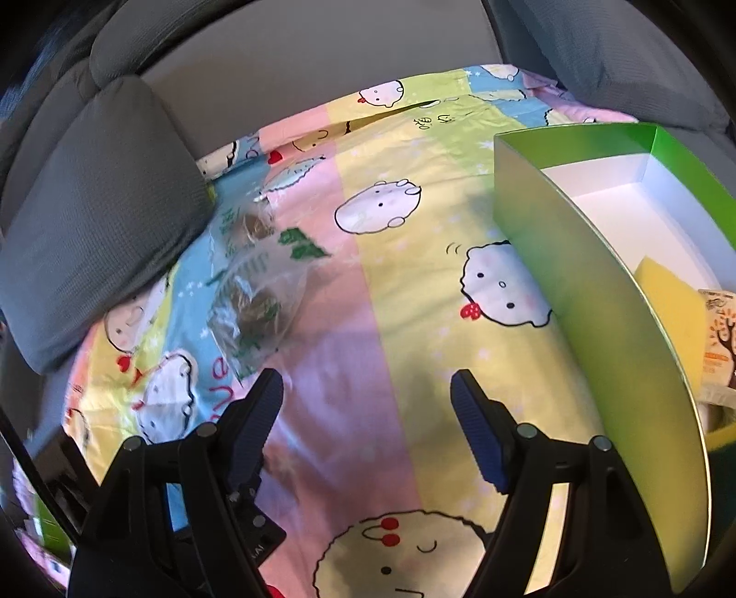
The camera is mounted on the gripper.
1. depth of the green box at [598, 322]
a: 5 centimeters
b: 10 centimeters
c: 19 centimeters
b
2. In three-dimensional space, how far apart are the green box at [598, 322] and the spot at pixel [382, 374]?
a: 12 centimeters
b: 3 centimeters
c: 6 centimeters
a
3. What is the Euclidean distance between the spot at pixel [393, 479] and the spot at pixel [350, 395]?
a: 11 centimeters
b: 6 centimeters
b
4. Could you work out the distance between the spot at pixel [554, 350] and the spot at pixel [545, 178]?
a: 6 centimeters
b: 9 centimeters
b
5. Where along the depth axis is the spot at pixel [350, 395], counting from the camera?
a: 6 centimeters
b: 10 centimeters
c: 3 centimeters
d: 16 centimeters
d
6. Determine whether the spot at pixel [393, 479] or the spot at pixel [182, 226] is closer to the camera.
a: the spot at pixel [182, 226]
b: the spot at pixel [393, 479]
b
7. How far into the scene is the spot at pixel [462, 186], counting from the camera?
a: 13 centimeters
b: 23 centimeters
b
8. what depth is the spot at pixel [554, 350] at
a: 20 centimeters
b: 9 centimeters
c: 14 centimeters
c
